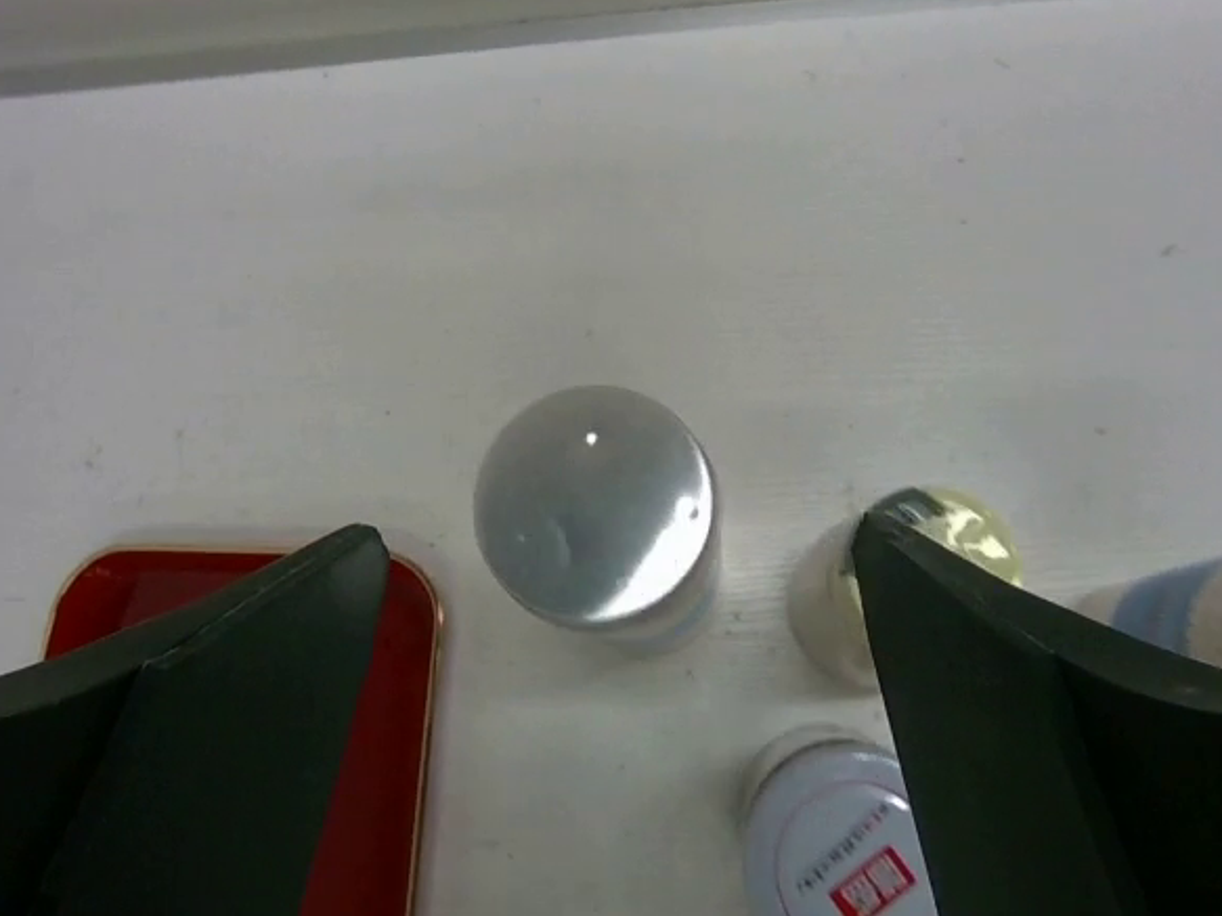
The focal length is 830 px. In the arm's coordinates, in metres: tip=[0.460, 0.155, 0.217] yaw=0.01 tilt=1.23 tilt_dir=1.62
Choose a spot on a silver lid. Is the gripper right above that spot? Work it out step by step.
Silver lid: at (596, 489)
Going straight down, the gripper lands at: (644, 579)
Gap right in the picture ≈ -0.012 m
Gap up in the picture ≈ 0.021 m
Picture right, in the arm's axes = (cos(yaw), sin(yaw)) = (cos(0.01), sin(0.01)) = (1.000, 0.010)
Picture up, in the arm's axes = (-sin(yaw), cos(yaw)) = (-0.010, 1.000)
Move = gap right × picture right + gap up × picture up = -0.012 × (1.000, 0.010) + 0.021 × (-0.010, 1.000) = (-0.012, 0.021) m
Goal = tip + move = (0.460, 0.155) + (-0.012, 0.021) = (0.448, 0.176) m
Length of the move = √((-0.012)² + 0.021²) = 0.024 m
Lined up (within 0.02 m)? 0.024 ≥ 0.02, so no
